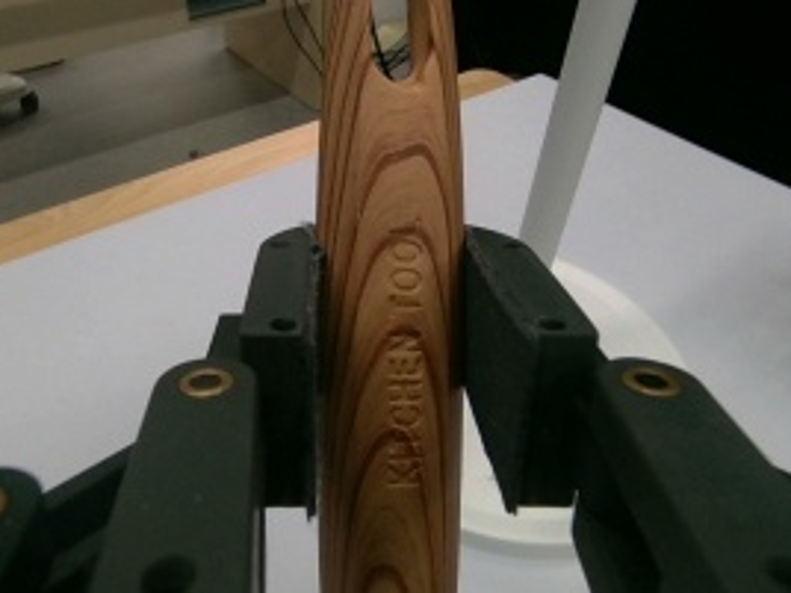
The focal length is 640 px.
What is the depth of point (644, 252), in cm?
44.9
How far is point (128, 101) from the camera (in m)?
2.030
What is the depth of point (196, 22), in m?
1.599
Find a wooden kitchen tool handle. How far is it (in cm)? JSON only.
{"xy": [391, 258], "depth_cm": 9.6}
